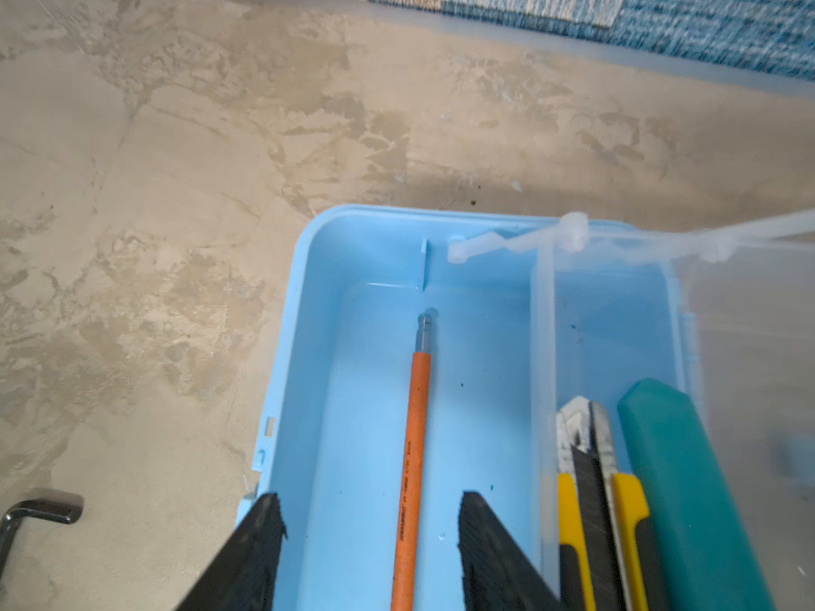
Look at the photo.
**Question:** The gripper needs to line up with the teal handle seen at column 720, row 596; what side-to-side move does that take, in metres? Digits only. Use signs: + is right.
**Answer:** 0.100

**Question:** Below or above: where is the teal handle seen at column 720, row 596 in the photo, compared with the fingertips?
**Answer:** below

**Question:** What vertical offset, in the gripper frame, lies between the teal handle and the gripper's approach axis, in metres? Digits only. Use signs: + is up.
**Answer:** -0.030

